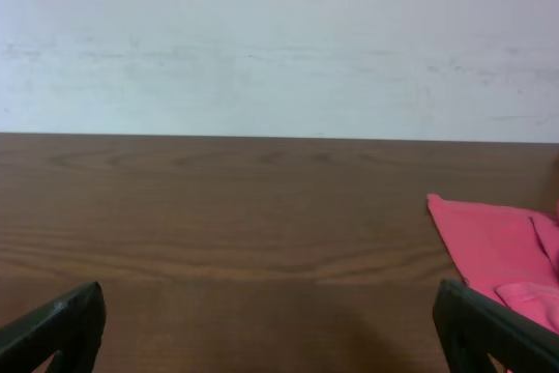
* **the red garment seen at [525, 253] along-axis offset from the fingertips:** 8.5 in.
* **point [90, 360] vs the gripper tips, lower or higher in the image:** Lower.
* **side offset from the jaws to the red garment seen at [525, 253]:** Right: 10.6 in.
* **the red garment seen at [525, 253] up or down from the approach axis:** Down.
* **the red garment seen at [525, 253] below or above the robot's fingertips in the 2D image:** Above.
